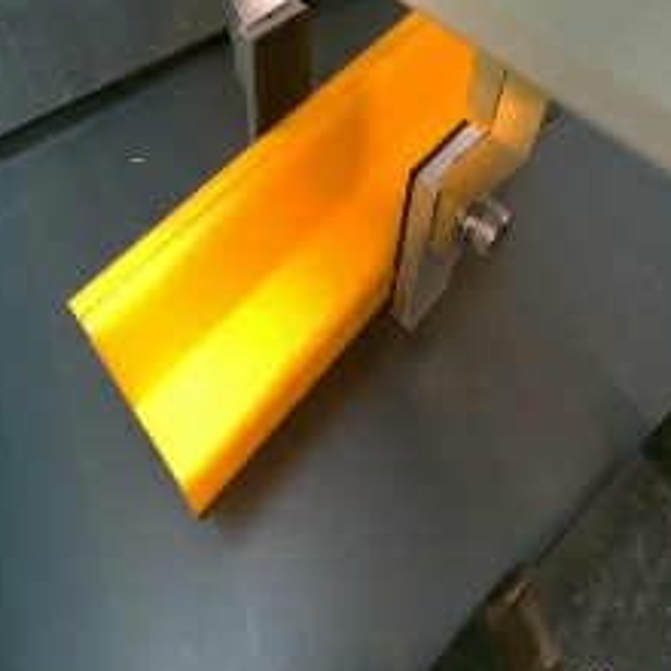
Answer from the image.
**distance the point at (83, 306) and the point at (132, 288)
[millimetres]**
10

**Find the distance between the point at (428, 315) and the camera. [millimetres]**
155

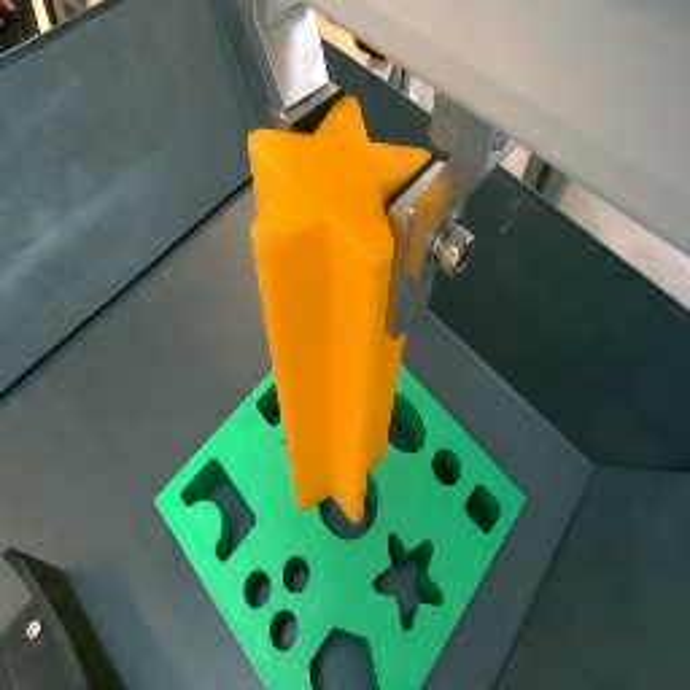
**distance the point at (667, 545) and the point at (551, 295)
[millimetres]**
181

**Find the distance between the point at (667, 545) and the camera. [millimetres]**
339

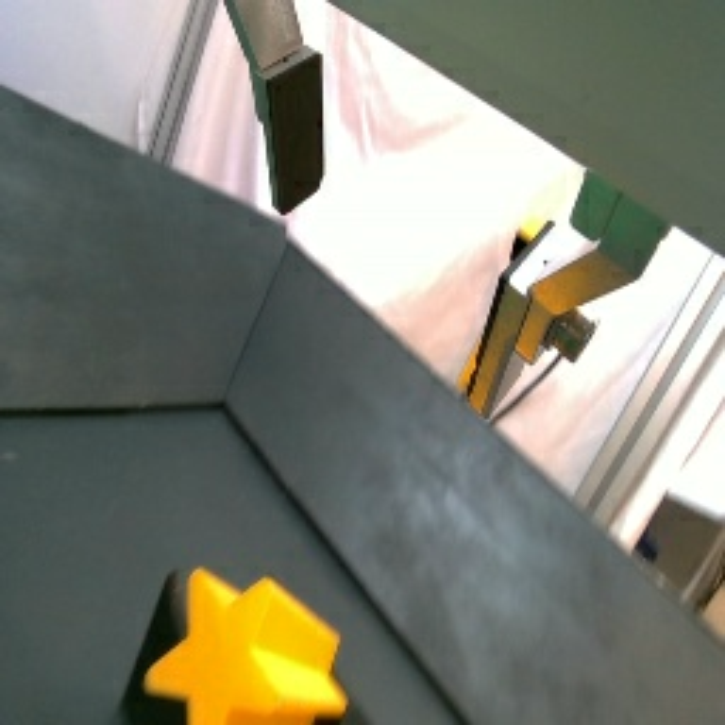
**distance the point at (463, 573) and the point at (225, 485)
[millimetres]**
243

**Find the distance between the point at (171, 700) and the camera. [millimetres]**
229

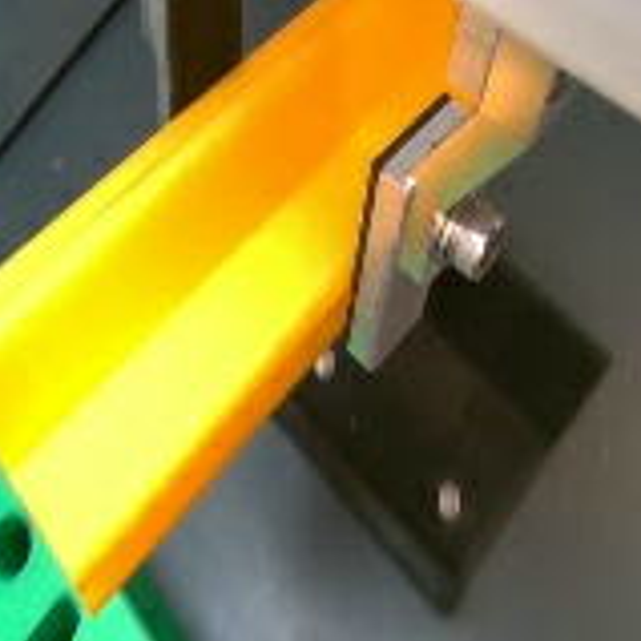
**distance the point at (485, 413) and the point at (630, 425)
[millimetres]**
64

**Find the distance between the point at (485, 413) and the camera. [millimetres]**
303

